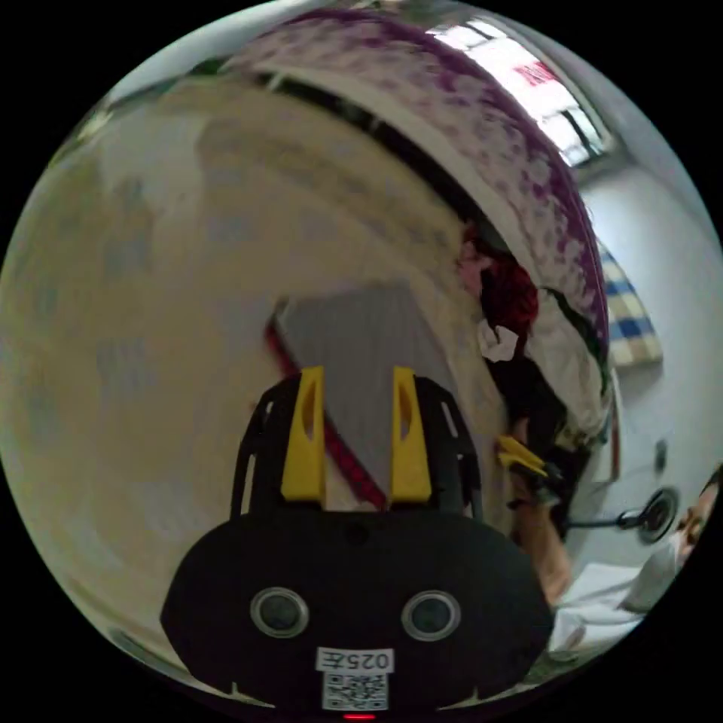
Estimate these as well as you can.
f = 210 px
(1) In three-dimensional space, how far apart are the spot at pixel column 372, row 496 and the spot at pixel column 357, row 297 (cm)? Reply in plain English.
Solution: Taking depth into account, the spot at pixel column 372, row 496 and the spot at pixel column 357, row 297 are 30.1 cm apart.
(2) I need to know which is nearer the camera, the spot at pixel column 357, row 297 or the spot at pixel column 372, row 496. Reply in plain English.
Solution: Checking the spot at pixel column 357, row 297 against the spot at pixel column 372, row 496, the one with less depth is the spot at pixel column 372, row 496.
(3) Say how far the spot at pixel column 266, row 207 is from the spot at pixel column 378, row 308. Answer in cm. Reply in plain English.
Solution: The vector from the spot at pixel column 266, row 207 to the spot at pixel column 378, row 308 has a length of 26.9 cm.
